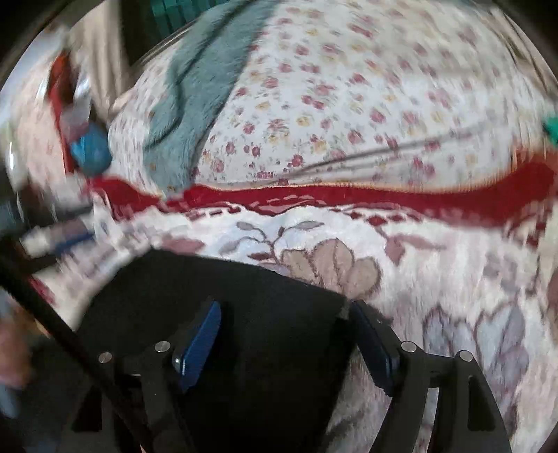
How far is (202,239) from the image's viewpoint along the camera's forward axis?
270mm

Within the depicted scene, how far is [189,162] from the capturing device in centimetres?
47.2

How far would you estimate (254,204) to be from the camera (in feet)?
1.130

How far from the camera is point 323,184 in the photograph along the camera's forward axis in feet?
1.245

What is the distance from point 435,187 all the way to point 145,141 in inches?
29.14

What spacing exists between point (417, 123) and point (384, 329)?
0.378 meters

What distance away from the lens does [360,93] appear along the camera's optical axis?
0.340m

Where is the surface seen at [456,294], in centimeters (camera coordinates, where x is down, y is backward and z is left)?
(5.2, -12.8, -14.9)

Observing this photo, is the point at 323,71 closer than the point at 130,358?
No

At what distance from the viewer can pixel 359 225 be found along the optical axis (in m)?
0.235

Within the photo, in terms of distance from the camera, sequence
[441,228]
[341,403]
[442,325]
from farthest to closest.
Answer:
1. [441,228]
2. [442,325]
3. [341,403]

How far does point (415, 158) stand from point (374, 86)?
167 millimetres

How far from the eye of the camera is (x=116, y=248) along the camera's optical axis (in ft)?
0.968

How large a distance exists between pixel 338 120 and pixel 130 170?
0.678 m

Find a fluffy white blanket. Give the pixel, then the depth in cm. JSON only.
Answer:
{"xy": [436, 272], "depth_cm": 15.0}

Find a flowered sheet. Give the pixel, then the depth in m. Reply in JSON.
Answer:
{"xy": [349, 104], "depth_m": 0.347}

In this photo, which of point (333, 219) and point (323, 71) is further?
point (323, 71)

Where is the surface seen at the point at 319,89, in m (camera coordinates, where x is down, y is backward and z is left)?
(-0.279, -0.368, -0.080)

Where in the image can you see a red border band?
[349, 199]

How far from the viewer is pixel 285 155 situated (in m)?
0.401
